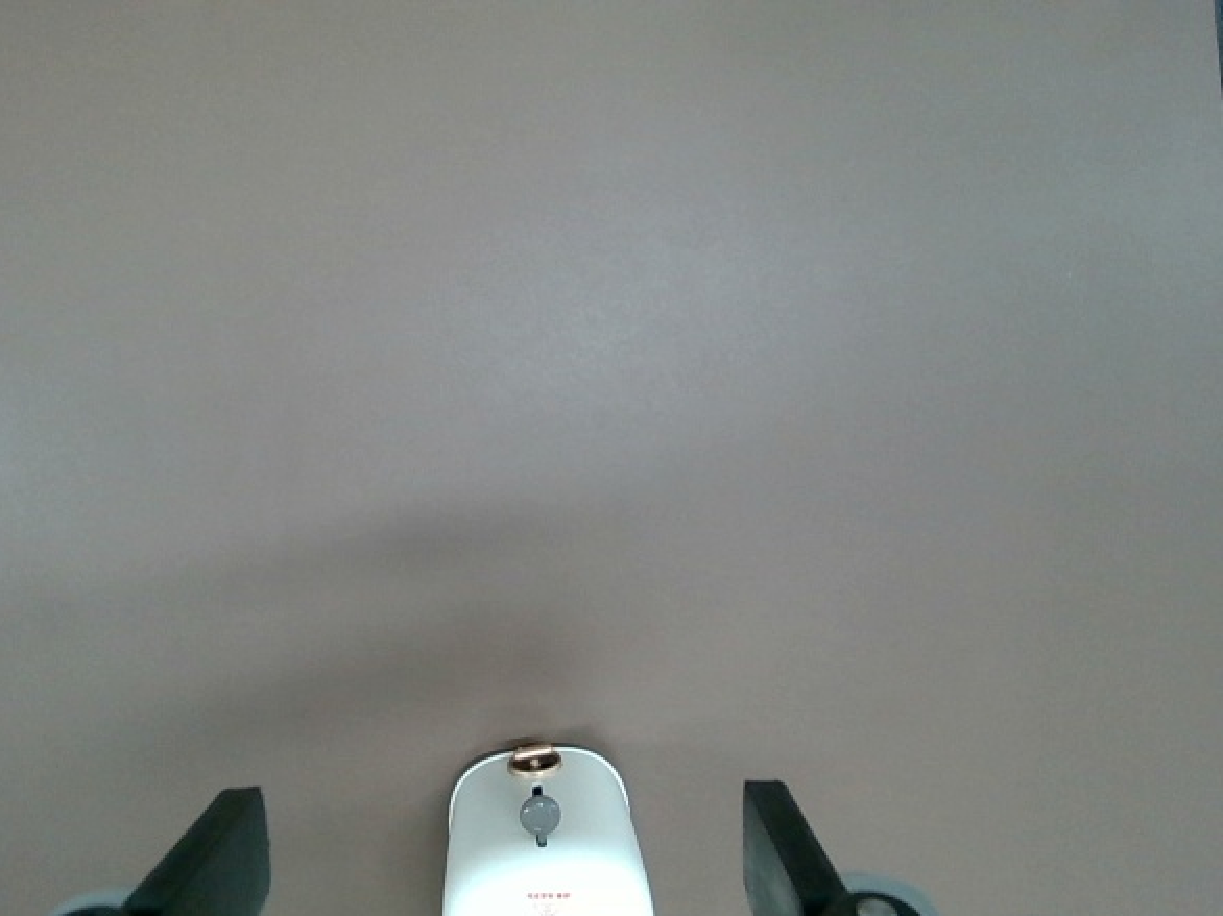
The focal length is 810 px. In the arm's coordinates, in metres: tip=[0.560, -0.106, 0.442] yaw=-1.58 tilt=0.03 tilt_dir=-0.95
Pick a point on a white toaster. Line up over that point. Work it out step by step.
White toaster: pixel (552, 877)
Where the gripper would land: (524, 527)
Gap right in the image ≈ 0.013 m
Gap up in the image ≈ -0.190 m
Image right, in the arm's axes = (cos(yaw), sin(yaw)) = (cos(-1.58), sin(-1.58)) = (-0.009, -1.000)
Image up, in the arm's axes = (-sin(yaw), cos(yaw)) = (1.000, -0.009)
Move = gap right × image right + gap up × image up = 0.013 × (-0.009, -1.000) + (-0.190) × (1.000, -0.009) = (-0.190, -0.011) m
Goal = tip + move = (0.560, -0.106) + (-0.190, -0.011) = (0.370, -0.117) m
Length of the move = √((-0.190)² + (-0.011)²) = 0.190 m
Lined up before moving (within 0.02 m)? 0.190 ≥ 0.02, so no
